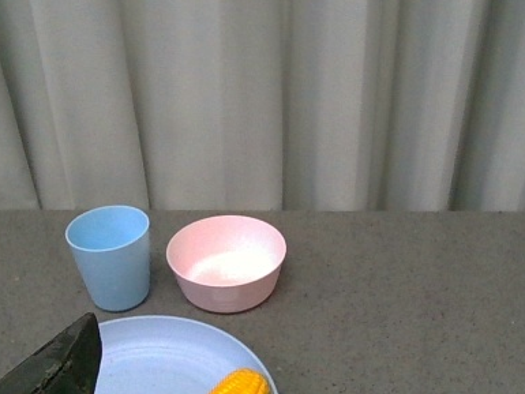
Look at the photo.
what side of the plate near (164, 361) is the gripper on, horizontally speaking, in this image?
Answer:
right
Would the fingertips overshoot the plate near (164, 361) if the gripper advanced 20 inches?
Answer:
yes
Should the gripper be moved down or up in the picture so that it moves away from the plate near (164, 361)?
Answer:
up
